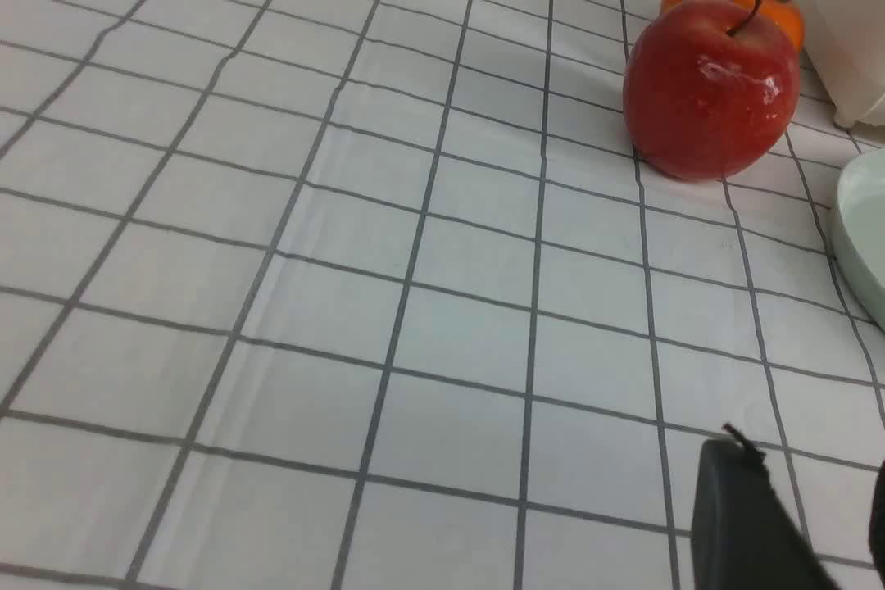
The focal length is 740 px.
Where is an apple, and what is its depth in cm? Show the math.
Pixel: (708, 91)
Opposite edges: (624, 91), (799, 91)
Size in the image = 799 - 624 = 175 px
Real size ≈ 7.6 cm
Depth = focal length · real size / size in the image = 740 · 7.6 / 175 = 32.1 cm
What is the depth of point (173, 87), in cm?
29.6
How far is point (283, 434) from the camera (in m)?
0.206
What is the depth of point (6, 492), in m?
0.175
